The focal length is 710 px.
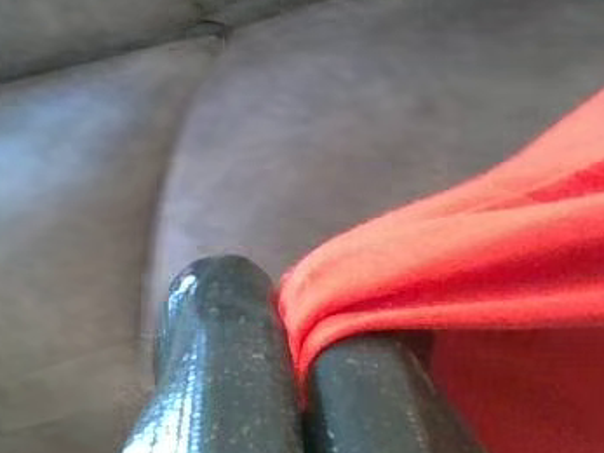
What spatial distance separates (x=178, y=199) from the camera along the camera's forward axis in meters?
0.610

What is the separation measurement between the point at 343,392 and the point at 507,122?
0.499 metres

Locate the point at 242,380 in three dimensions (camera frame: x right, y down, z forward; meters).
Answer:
(-0.005, 0.014, 0.063)

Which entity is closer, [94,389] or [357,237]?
[357,237]

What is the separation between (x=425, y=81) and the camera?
600 millimetres

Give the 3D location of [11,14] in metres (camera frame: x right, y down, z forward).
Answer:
(-0.386, -0.281, 0.905)

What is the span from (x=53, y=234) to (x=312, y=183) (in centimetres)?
24.3

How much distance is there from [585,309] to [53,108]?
0.815 m

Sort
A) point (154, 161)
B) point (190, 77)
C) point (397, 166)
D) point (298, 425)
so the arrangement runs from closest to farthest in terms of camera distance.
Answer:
point (298, 425), point (397, 166), point (154, 161), point (190, 77)

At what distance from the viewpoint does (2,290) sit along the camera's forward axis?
23.11 inches

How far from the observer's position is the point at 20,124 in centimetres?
79.2

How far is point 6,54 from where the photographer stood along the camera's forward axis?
3.028ft

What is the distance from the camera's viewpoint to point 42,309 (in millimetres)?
572

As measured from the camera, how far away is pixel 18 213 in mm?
643

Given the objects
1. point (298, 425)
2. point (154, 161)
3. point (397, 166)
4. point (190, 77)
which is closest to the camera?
point (298, 425)

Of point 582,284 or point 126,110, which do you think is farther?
point 126,110

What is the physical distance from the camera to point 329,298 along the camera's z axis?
0.242 ft

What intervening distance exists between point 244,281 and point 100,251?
0.545 m

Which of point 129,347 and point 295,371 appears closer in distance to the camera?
point 295,371

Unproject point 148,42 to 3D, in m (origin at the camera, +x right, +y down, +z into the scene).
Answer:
(-0.201, -0.241, 0.912)

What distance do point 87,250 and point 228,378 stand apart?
56.4cm

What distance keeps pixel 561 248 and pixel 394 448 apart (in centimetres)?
2.6

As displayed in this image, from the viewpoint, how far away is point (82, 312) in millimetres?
566
